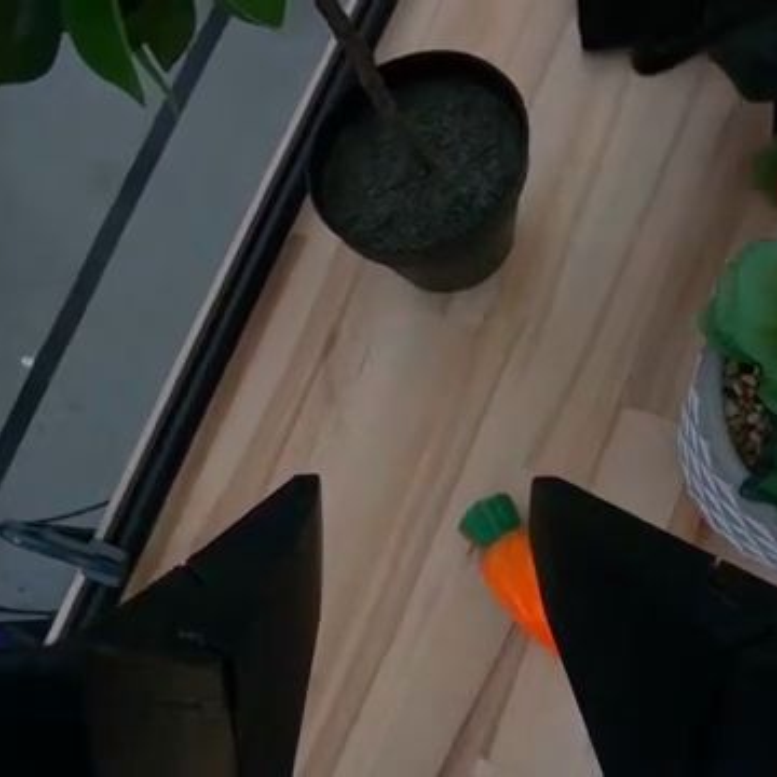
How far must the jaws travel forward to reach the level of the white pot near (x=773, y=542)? 4.9 inches
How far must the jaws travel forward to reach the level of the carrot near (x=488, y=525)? 8.9 inches
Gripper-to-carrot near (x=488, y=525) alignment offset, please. 2.1 inches right, 5.3 inches down
